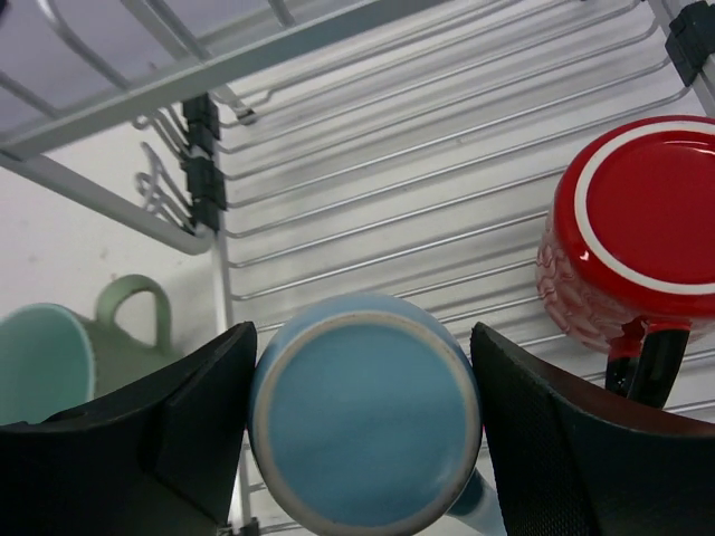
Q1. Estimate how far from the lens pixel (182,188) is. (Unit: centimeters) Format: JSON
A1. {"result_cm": 39.9}

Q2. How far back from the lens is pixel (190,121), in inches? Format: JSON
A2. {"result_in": 11.7}

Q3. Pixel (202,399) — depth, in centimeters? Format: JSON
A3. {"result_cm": 9.9}

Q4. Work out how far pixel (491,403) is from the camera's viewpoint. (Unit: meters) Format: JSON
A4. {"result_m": 0.125}

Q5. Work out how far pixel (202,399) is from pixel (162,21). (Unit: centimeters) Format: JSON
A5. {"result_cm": 10.3}

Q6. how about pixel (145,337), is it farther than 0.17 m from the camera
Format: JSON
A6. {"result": true}

